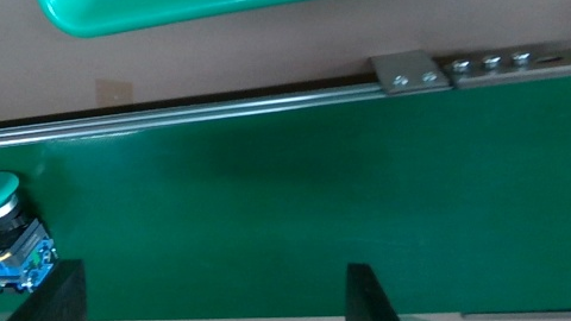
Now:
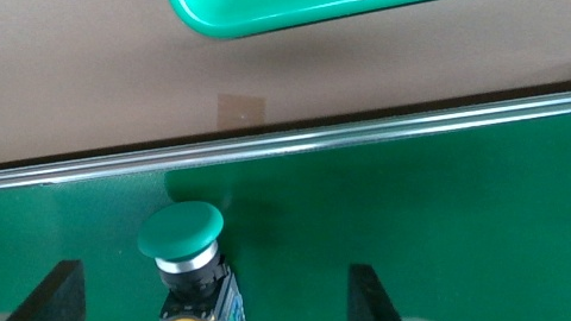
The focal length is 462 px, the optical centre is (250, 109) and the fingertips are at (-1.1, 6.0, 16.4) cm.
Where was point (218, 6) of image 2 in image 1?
[80, 12]
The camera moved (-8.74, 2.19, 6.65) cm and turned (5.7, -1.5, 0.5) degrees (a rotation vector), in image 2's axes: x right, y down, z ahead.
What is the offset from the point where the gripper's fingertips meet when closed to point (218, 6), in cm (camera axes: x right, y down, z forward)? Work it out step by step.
Same point in image 1: (80, 12)
Lens distortion: small
Without the rotation = (80, 12) rotated by (-5.7, 1.5, -0.5) degrees = (95, 61)
Shift in x = 95 - 218 = -123 px
Pixels from centre = 95 - 250 = -155 px
Depth = (focal length * move right - pixels from centre * move ahead) / shift = (462 * (-8.74) - (-155) * 6.65) / (-123) = (-4037.88 - (-1030.75)) / (-123) = -3007.13 / (-123) = 24.4 cm
Right of the camera = (x - centre x) * depth / focal length = (218 - 250) * 24.4 / 462 = -1.7 cm
Down from the camera = (y - centre y) * depth / focal length = (6 - 109) * 24.4 / 462 = -5.4 cm
Offset = (right, down, depth) - fingertips = (-1.7, -5.4, 24.4) - (-1.1, 6.0, 16.4) = (-0.6, -11.4, 8.0) cm
Is that point where the fingertips would close? no
